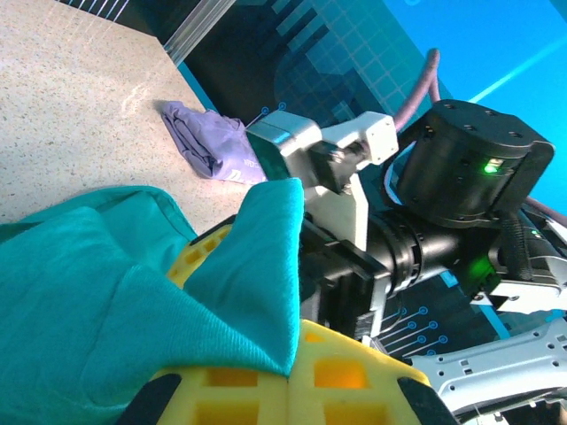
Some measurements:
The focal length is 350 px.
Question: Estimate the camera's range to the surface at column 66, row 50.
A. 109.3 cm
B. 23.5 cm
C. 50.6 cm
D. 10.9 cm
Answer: C.

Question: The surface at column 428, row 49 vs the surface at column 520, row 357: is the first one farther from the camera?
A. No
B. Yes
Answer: B.

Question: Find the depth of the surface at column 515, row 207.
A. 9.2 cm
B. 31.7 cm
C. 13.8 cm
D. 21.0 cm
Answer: D.

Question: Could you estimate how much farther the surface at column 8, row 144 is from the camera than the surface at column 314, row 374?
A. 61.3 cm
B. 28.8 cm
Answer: B.

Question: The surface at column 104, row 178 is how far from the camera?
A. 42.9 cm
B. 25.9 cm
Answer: A.

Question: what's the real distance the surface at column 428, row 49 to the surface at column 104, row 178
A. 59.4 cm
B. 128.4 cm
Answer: A.

